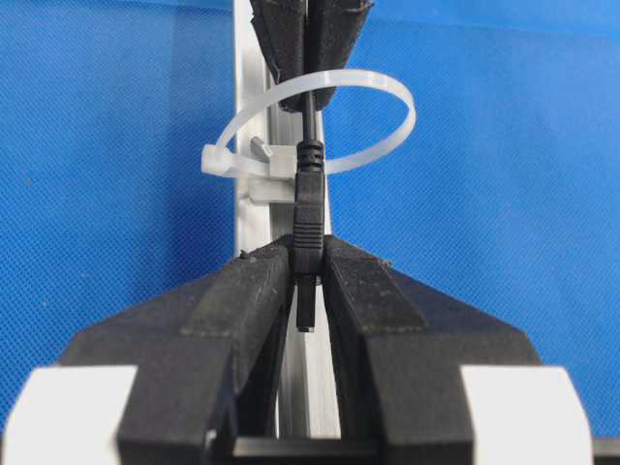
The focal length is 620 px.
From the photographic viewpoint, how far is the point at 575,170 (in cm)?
24.0

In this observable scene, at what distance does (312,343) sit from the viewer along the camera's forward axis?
17.2cm

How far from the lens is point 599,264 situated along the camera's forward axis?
0.722 feet

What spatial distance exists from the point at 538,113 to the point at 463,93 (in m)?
0.032

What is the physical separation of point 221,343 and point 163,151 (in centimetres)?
15.9

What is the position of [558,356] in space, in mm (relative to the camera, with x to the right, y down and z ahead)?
(85, 42, 201)

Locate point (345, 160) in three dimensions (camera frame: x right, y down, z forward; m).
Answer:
(0.014, -0.020, 0.184)

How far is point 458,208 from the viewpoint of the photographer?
225 mm

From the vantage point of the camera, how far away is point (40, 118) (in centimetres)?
22.2

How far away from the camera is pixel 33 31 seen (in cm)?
24.0

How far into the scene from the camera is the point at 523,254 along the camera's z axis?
219 millimetres

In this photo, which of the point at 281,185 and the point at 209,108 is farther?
the point at 209,108

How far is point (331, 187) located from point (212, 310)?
14.0 cm

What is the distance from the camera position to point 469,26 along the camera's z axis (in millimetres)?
271

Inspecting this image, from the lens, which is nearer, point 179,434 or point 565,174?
point 179,434

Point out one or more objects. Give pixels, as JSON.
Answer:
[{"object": "wire", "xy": [307, 208]}]

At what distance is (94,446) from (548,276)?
0.188 metres
